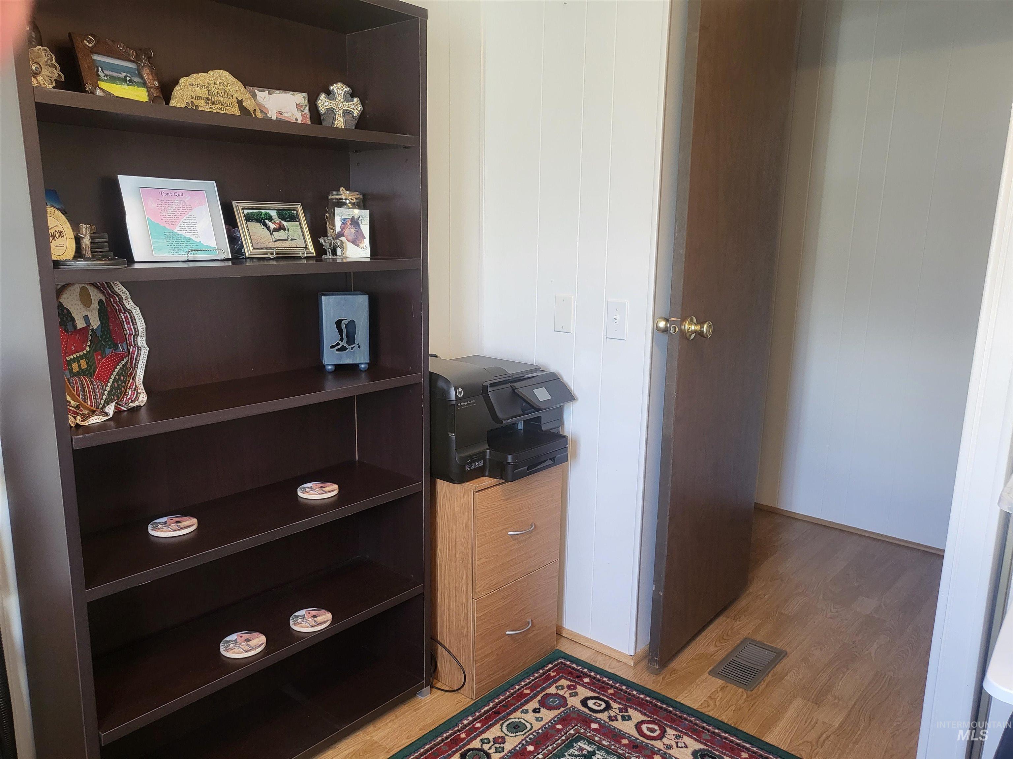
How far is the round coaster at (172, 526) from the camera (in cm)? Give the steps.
Opposite edges: (148, 529), (197, 523)
True size ~ 11.4 cm
Size in the image = sqrt((197 - 148)**2 + (529 - 523)**2) = 49 px
Focal length ~ 760 px
Distance from the camera = focal length * true size / size in the image = 760 * 11.4 / 49 = 176.8 cm
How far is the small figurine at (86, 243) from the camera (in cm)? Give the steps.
Opposite edges: (88, 223), (83, 259)
True size ~ 6.6 cm
Size in the image = sqrt((88 - 83)**2 + (259 - 223)**2) = 36 px
Distance from the camera = focal length * true size / size in the image = 760 * 6.6 / 36 = 139.3 cm
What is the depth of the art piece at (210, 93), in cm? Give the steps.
Opposite edges: (170, 101), (262, 113)
True size ~ 19.5 cm
Size in the image = sqrt((262 - 170)**2 + (113 - 101)**2) = 93 px
Distance from the camera = focal length * true size / size in the image = 760 * 19.5 / 93 = 159.4 cm
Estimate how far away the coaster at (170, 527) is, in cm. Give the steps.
Opposite edges: (148, 530), (197, 522)
True size ~ 11.4 cm
Size in the image = sqrt((197 - 148)**2 + (530 - 522)**2) = 50 px
Distance from the camera = focal length * true size / size in the image = 760 * 11.4 / 50 = 173.3 cm
